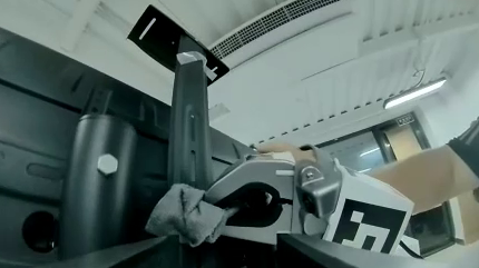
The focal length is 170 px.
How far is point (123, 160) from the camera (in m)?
0.104
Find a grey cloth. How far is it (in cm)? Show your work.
Location: (181, 212)
Edge pixels: (181, 236), (203, 193)
Span in the image = √((203 - 181)² + (236 - 193)²) = 48 px
Real span ≈ 3.9 cm
Depth = focal length × real span / span in the image = 170 × 3.9 / 48 = 13.8 cm
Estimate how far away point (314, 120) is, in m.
2.979
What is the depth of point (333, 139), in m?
3.225
